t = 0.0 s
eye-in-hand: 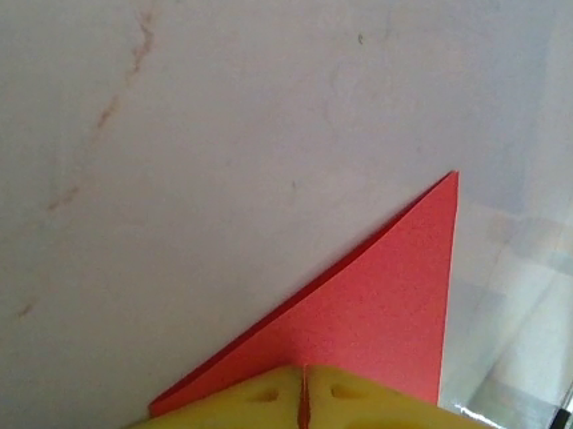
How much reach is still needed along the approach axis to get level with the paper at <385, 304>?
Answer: 29mm
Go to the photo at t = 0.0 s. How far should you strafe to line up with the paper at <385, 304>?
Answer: 19mm right
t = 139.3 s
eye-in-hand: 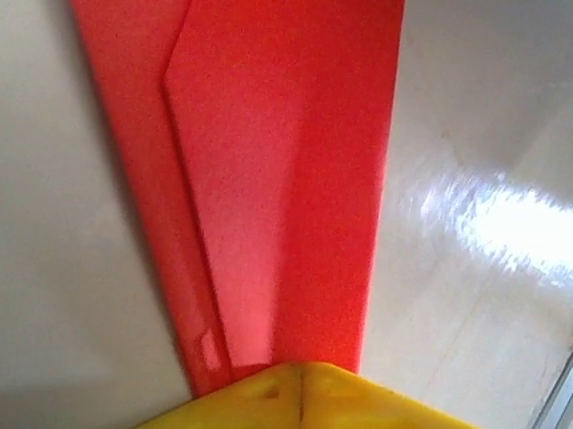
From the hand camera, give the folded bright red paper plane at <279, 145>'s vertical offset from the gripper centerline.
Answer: 44mm up
